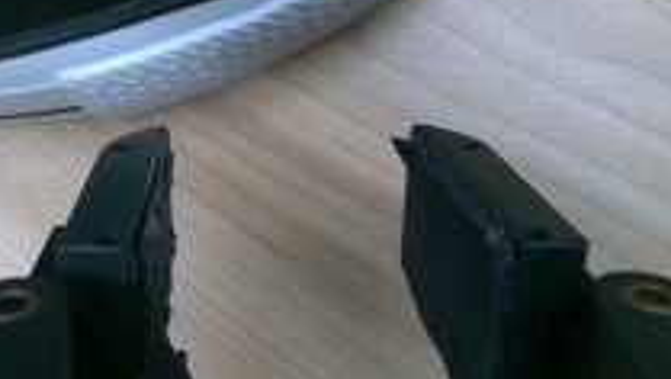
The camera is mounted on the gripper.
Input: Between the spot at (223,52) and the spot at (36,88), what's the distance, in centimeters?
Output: 3.3 cm
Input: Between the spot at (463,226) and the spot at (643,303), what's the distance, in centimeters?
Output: 1.8 cm
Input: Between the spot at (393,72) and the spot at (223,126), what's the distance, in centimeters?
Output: 3.7 cm
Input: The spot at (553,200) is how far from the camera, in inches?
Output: 5.9 in
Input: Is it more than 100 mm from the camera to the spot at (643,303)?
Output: No
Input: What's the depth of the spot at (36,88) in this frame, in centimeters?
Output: 11.6 cm
